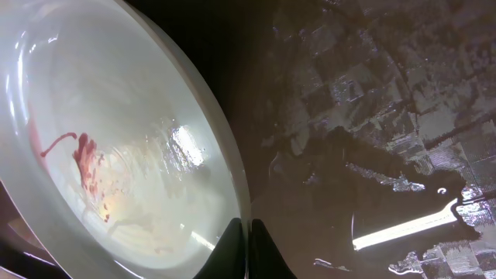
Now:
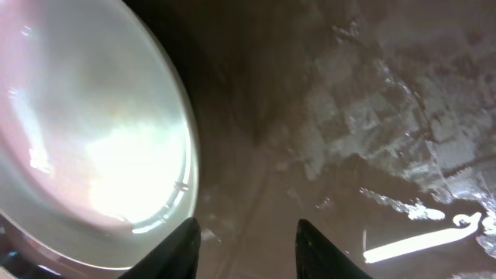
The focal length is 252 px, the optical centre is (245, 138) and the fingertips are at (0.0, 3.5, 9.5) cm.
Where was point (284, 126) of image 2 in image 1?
[269, 101]
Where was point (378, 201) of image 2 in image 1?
[363, 175]
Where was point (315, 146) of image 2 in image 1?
[301, 120]
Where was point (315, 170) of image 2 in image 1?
[301, 145]
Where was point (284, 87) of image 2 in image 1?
[269, 60]
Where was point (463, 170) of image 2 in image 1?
[443, 140]
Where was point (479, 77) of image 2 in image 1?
[460, 46]
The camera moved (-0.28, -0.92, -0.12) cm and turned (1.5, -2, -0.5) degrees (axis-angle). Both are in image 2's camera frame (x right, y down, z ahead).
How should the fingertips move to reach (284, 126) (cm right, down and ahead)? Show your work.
Match in image 1: (269, 101)
Lens distortion: small
Without the rotation = (269, 101) rotated by (-1.5, 2, 0.5) degrees = (278, 108)
Disparity in y = 108 - 126 = -18 px
Pixels from centre = 108 - 138 = -30 px
Depth = (focal length · move down - pixels from centre · move ahead) / disparity = (252 · (-0.92) - (-30) · (-0.12)) / (-18) = (-231.84 - 3.6) / (-18) = -235.44 / (-18) = 13.1 cm
Right of the camera = (x - centre x) · depth / focal length = (284 - 245) · 13.1 / 252 = 2.0 cm
Down from the camera = (y - centre y) · depth / focal length = (126 - 138) · 13.1 / 252 = -0.6 cm
From the fingertips = (right, down, depth) - fingertips = (2.0, -0.6, 13.1) - (0.0, 3.5, 9.5) = (2.0, -4.1, 3.6) cm
Would closing now pinch that exact spot? no
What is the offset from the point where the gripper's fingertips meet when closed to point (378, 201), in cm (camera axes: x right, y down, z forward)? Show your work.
Match in image 1: (363, 175)
Lens distortion: small
Without the rotation = (363, 175) rotated by (-1.5, 2, 0.5) degrees = (374, 184)
Disparity in y = 184 - 201 = -17 px
Pixels from centre = 184 - 138 = 46 px
Depth = (focal length · move down - pixels from centre · move ahead) / disparity = (252 · (-0.92) - 46 · (-0.12)) / (-17) = (-231.84 - (-5.52)) / (-17) = -226.32 / (-17) = 13.3 cm
Right of the camera = (x - centre x) · depth / focal length = (378 - 245) · 13.3 / 252 = 7.0 cm
Down from the camera = (y - centre y) · depth / focal length = (201 - 138) · 13.3 / 252 = 3.3 cm
From the fingertips = (right, down, depth) - fingertips = (7.0, 3.3, 13.3) - (0.0, 3.5, 9.5) = (7.0, -0.2, 3.8) cm
Would closing now pinch that exact spot? no
